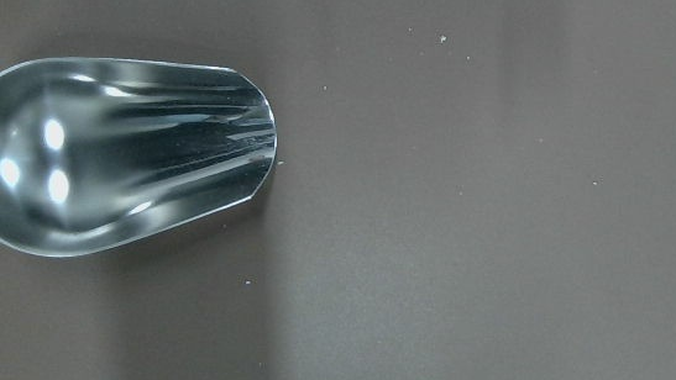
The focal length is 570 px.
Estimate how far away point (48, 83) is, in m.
0.29
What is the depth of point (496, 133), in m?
0.32
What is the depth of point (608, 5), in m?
0.32
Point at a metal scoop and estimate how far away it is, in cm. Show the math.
Position in the image: (121, 151)
Opposite edges: (138, 61), (138, 238)
Size in the image = 238 - 61 = 177 px
Physical size ≈ 9.3 cm
Distance from the camera = focal length × physical size / size in the image = 570 × 9.3 / 177 = 29.9 cm
